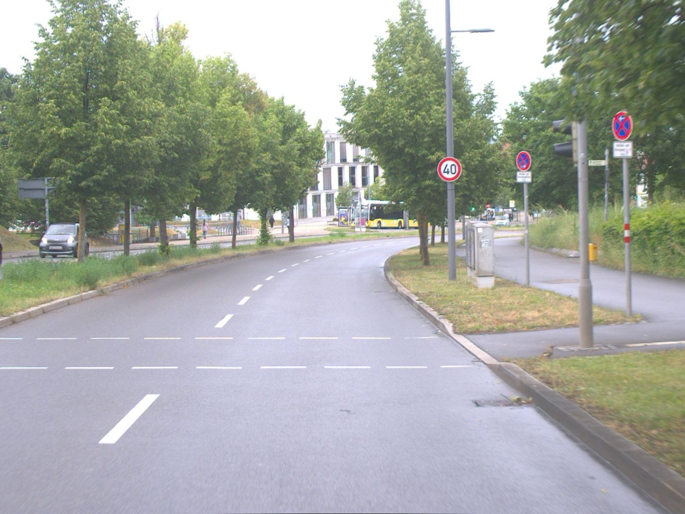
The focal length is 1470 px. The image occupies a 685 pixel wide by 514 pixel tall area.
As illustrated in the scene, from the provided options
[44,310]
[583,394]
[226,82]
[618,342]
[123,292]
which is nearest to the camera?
[583,394]

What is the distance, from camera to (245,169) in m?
59.9

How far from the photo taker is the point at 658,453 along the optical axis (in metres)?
9.09

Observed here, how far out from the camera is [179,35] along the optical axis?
5341 cm

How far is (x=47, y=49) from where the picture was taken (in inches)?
1521

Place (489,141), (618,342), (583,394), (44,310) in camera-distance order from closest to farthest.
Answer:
(583,394), (618,342), (44,310), (489,141)

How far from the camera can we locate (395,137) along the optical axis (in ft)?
145

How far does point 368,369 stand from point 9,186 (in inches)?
2251

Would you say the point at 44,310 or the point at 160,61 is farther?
the point at 160,61

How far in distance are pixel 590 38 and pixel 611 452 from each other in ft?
9.15

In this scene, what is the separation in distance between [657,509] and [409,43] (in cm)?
3759

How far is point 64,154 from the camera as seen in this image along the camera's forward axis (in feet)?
125

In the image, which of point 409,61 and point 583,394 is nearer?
point 583,394

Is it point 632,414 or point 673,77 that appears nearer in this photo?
point 673,77

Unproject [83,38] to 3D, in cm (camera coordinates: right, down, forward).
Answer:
(-659, -552, 3726)

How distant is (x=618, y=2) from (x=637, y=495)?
3060 millimetres

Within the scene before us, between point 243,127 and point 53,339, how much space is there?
3307cm

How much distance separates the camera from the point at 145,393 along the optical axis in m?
13.5

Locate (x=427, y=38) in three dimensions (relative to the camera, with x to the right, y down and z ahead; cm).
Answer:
(264, -670, 4523)

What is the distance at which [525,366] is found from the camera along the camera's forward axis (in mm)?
14863

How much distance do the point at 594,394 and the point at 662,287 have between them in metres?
17.4

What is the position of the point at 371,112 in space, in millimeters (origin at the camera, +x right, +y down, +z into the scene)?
(869, -4334, 44298)

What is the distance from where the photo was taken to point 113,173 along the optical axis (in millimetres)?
36975
